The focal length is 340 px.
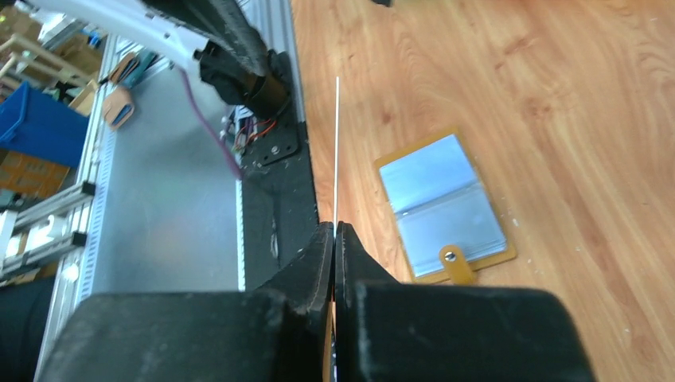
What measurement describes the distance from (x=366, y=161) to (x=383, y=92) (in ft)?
0.326

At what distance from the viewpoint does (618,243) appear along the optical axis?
0.289 m

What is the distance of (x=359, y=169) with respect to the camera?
0.434 m

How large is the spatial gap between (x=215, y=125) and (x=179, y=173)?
10.6cm

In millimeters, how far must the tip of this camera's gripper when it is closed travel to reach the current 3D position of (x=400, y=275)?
241

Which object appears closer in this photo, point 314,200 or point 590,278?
point 590,278

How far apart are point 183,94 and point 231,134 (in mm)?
197

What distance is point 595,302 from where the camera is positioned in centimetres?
28.3

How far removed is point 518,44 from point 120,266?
683 millimetres

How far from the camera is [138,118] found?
0.727 meters

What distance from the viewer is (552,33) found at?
37.5 cm

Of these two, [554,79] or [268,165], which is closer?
[554,79]

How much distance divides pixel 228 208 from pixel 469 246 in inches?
13.40

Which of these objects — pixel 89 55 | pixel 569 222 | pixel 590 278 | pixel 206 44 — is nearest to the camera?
pixel 590 278

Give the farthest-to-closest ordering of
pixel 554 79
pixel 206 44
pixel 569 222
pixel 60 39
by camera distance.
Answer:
pixel 60 39 > pixel 206 44 > pixel 554 79 > pixel 569 222

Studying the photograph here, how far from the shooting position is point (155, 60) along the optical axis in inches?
30.52

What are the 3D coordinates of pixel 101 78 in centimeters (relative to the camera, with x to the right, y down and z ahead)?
(-61.3, -29.2, 89.1)

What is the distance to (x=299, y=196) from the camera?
1.502 ft

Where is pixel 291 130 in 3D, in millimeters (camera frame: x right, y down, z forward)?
(-62, -85, 499)

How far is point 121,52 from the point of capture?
2.869 ft

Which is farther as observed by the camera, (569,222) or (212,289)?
(212,289)

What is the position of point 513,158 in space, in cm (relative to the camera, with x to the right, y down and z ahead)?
(18.5, -3.1, 35.2)

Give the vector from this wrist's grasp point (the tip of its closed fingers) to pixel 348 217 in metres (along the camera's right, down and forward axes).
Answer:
(0.023, 0.017, 0.269)

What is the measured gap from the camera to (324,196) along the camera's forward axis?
1.462 ft

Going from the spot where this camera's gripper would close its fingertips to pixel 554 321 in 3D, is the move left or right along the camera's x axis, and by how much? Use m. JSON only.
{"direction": "right", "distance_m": 0.027}

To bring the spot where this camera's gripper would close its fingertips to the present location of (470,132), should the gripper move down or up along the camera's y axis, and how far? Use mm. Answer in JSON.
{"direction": "up", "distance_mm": 82}

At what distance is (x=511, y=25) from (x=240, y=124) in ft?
1.344
